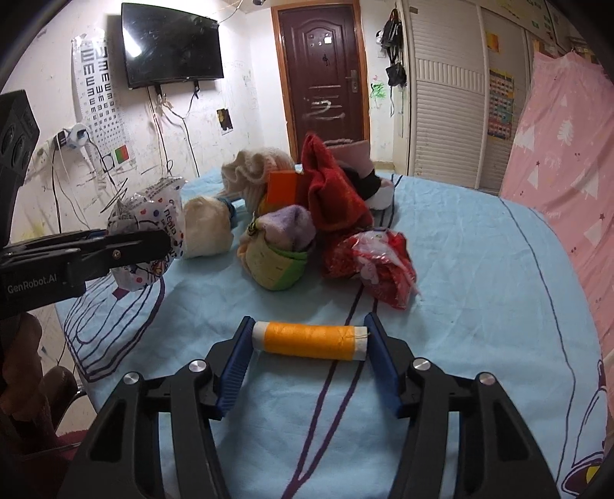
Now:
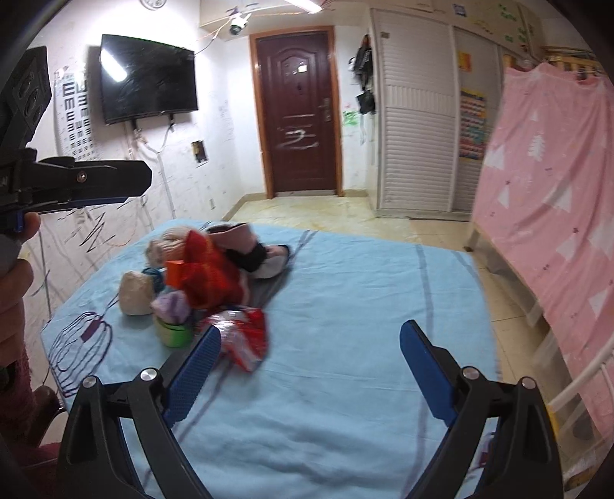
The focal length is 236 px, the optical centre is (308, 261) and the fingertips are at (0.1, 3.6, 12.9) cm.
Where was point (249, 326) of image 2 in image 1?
[397, 252]
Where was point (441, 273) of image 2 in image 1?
[527, 223]
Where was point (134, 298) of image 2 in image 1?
[205, 230]
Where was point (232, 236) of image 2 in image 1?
[354, 152]
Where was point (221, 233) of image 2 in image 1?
[340, 146]
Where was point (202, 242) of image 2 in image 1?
[325, 150]
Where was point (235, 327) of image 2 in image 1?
[390, 249]
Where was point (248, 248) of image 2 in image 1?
[367, 170]
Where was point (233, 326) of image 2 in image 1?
[388, 248]
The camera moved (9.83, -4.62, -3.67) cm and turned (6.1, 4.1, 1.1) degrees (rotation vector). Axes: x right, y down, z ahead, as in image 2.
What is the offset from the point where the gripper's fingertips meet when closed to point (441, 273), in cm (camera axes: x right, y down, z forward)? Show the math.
Same point in image 1: (527, 223)
Lens distortion: too large to triangulate
Depth ~ 25.7 cm
Right of the camera ~ 16.3 cm
Down from the camera ~ 1.5 cm
From the fingertips = (right, down, depth) - fingertips = (16.3, 1.5, 25.7) - (0.1, 3.6, 12.9) = (16.2, -2.1, 12.8) cm
Between the fingers? no
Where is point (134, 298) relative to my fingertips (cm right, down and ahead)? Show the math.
Same point in image 1: (205, 230)
Lens distortion: too large to triangulate
Depth ~ 20.9 cm
Right of the camera ~ -19.4 cm
Down from the camera ~ 4.1 cm
From the fingertips = (right, down, depth) - fingertips = (-19.4, 4.1, 20.9) - (0.1, 3.6, 12.9) = (-19.5, 0.5, 8.0) cm
Between the fingers? no
